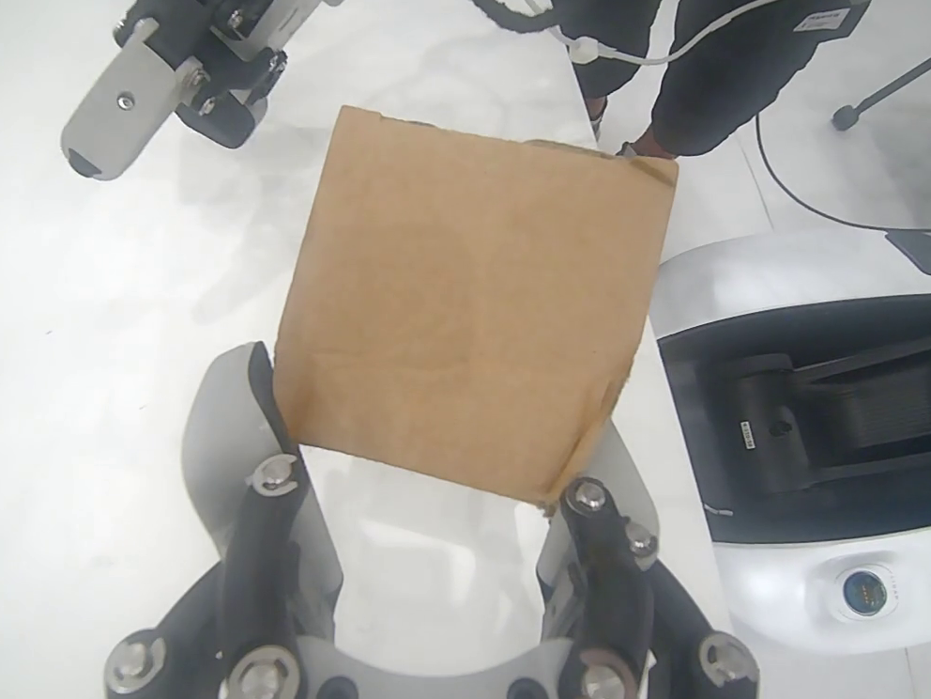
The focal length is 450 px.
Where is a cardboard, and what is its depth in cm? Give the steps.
Position in the image: (468, 301)
Edge pixels: (300, 252), (639, 342)
Span in pixels = sqrt((639 - 300)^2 + (342 - 252)^2) = 351 px
Actual span: about 7.7 cm
Depth = focal length * actual span / span in pixels = 450 * 7.7 / 351 = 9.9 cm
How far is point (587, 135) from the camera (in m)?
0.28
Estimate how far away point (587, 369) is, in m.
0.10
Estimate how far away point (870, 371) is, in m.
0.59
